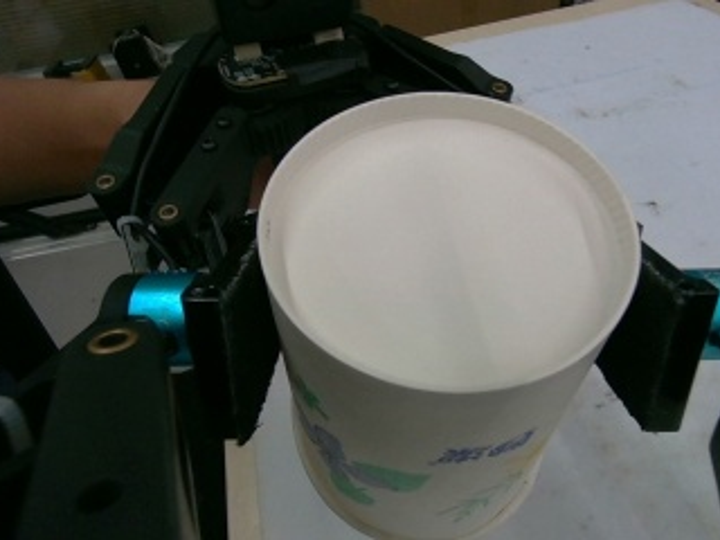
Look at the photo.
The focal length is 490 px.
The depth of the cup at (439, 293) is 8 cm.
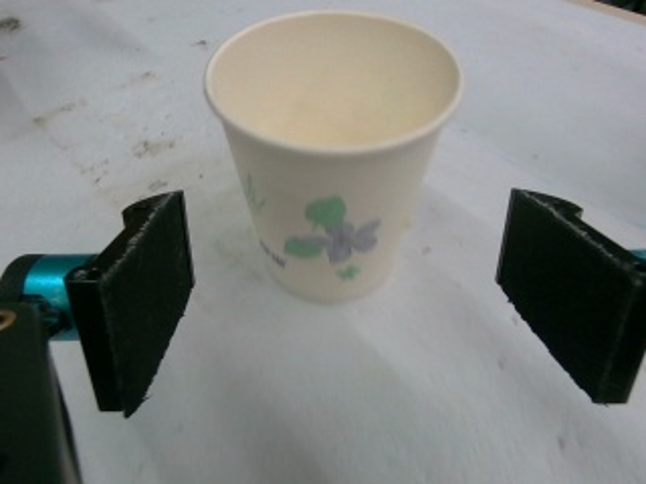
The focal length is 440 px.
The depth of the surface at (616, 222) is 19 cm.
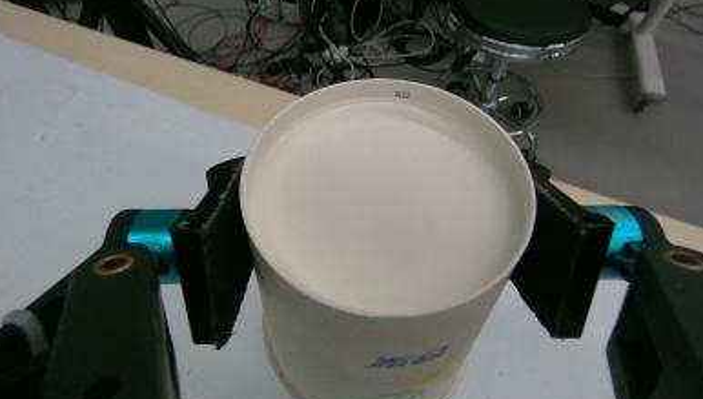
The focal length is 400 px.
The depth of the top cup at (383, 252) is 8 cm.
